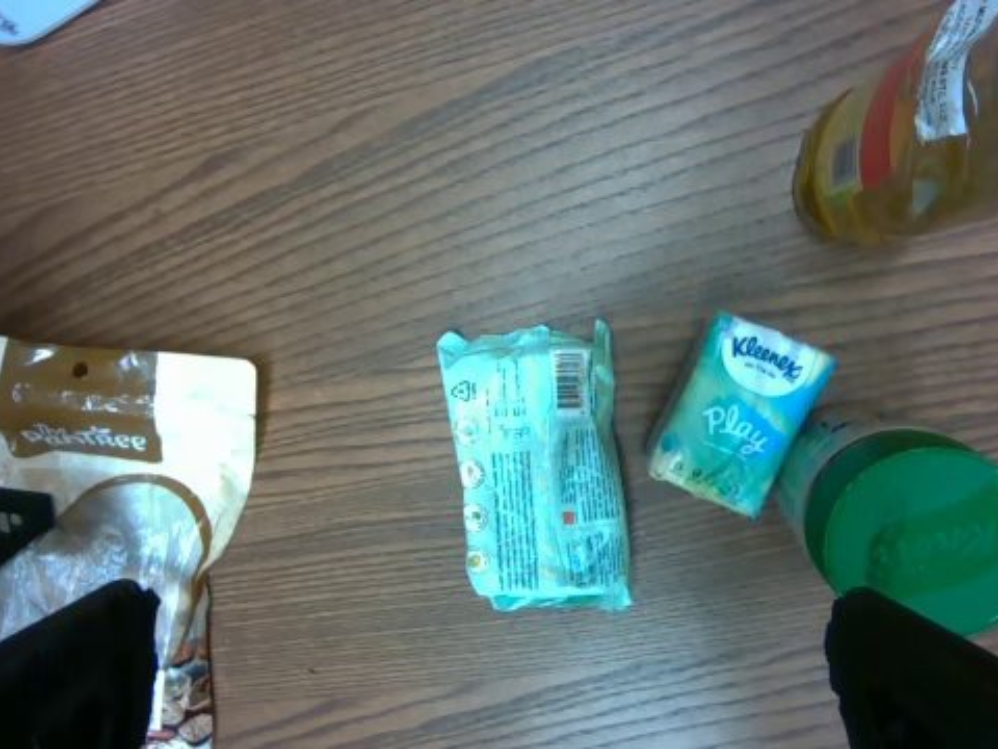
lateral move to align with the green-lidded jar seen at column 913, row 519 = right 12.9 cm
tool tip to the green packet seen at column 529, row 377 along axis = 19.3 cm
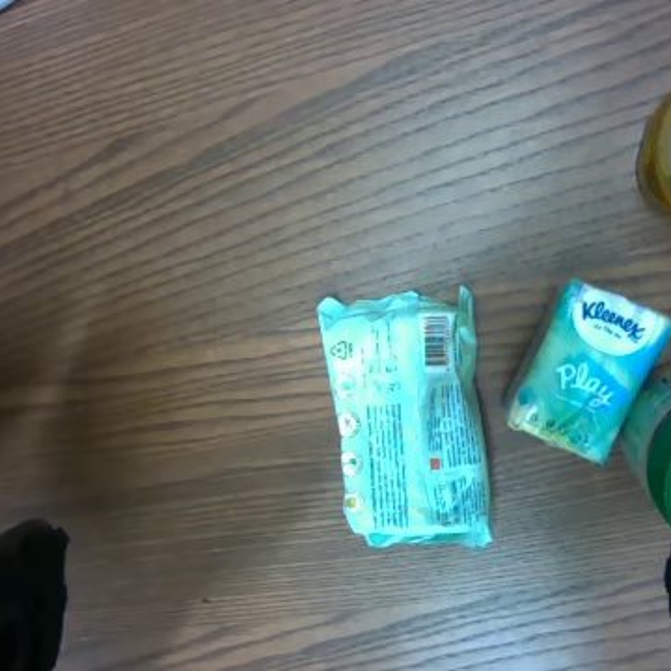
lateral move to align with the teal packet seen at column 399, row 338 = right 0.8 cm
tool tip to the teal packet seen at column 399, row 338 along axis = 19.3 cm
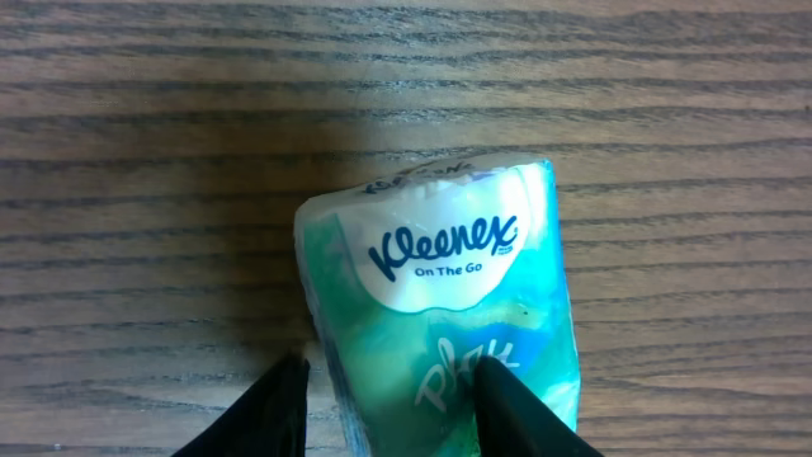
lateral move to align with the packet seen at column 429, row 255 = right 0.5 cm
